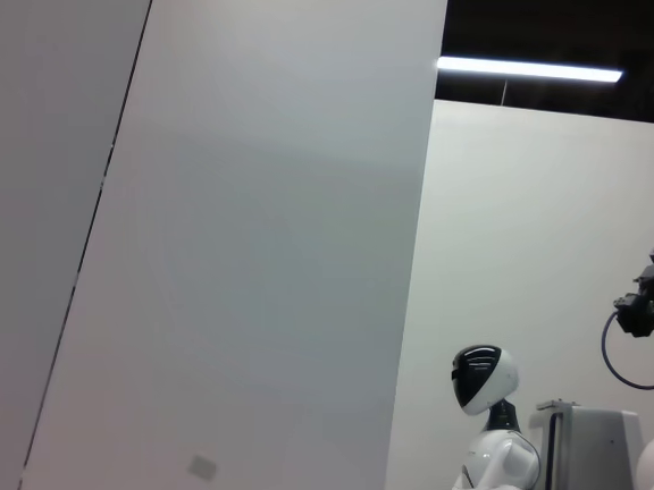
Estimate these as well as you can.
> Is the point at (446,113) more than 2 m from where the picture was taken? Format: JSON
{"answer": true}
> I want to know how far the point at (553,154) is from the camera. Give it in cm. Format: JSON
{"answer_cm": 307.8}
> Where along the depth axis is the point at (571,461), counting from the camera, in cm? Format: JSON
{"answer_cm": 185.5}
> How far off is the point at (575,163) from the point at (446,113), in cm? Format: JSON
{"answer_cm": 59.9}
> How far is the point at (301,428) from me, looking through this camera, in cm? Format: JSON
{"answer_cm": 77.7}
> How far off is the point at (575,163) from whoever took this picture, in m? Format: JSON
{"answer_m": 3.064}
